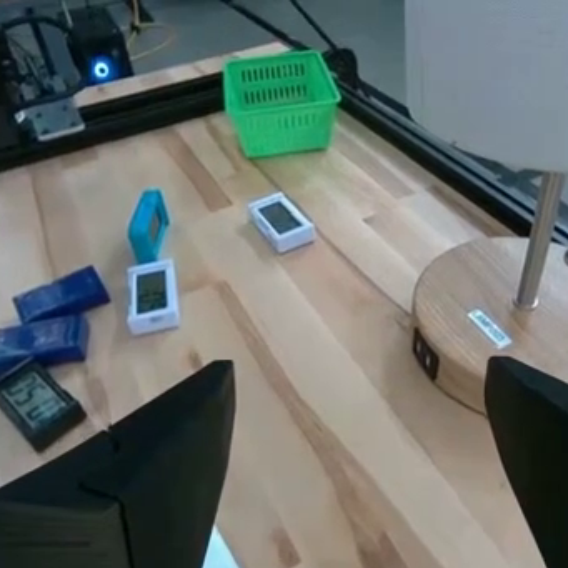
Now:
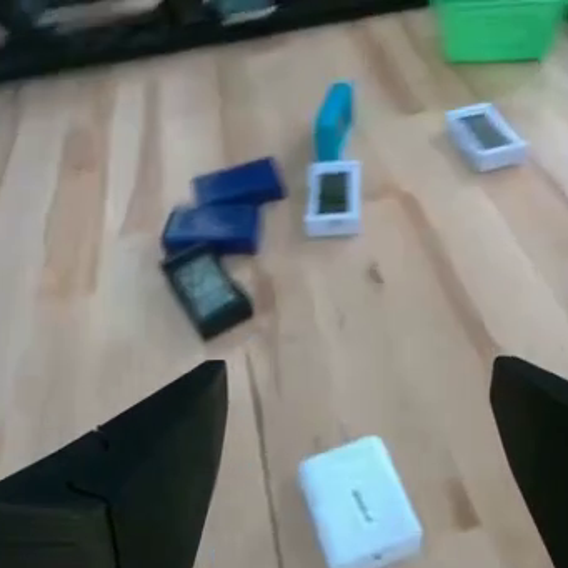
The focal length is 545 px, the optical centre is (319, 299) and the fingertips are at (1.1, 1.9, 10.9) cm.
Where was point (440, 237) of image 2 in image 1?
[251, 316]
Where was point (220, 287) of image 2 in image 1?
[50, 398]
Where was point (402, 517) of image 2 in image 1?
out of view
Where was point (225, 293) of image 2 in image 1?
[55, 403]
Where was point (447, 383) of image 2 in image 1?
[265, 444]
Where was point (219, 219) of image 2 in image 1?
[44, 332]
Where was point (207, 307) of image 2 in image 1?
[37, 419]
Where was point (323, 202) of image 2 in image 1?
[141, 302]
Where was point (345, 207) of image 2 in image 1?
[165, 302]
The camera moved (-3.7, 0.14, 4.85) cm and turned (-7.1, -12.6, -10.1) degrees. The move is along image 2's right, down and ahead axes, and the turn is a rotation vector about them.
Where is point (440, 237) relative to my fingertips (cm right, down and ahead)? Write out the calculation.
Same point in image 1: (251, 316)
Lens distortion: small
With the camera's turn undone = (251, 316) rotated by (7.1, 12.6, 10.1) degrees = (375, 247)
Shift in x = 375 - 440 = -65 px
Pixels from centre = 375 - 319 = 56 px
Depth = (focal length * move right - pixels from centre * move ahead) / shift = (545 * (-3.7) - 56 * 4.85) / (-65) = (-2016.5 - 271.6) / (-65) = -2288.1 / (-65) = 35.2 cm
Right of the camera = (x - centre x) * depth / focal length = (440 - 319) * 35.2 / 545 = 7.8 cm
Down from the camera = (y - centre y) * depth / focal length = (237 - 299) * 35.2 / 545 = -4.0 cm
From the fingertips = (right, down, depth) - fingertips = (7.8, -4.0, 35.2) - (1.1, 1.9, 10.9) = (6.7, -5.9, 24.3) cm
Would the fingertips close on that exact spot? no
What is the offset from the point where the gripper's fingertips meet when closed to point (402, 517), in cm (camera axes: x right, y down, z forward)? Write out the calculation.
Same point in image 1: out of view, so can't triangulate
Depth by eye: about 21.1 cm
Right of the camera = (x - centre x) * depth / focal length = (402 - 319) * 21.1 / 545 = 3.2 cm
Down from the camera = (y - centre y) * depth / focal length = (517 - 299) * 21.1 / 545 = 8.4 cm
From the fingertips = (right, down, depth) - fingertips = (3.2, 8.4, 21.1) - (1.1, 1.9, 10.9) = (2.1, 6.5, 10.2) cm
Would the fingertips close on that exact spot? no
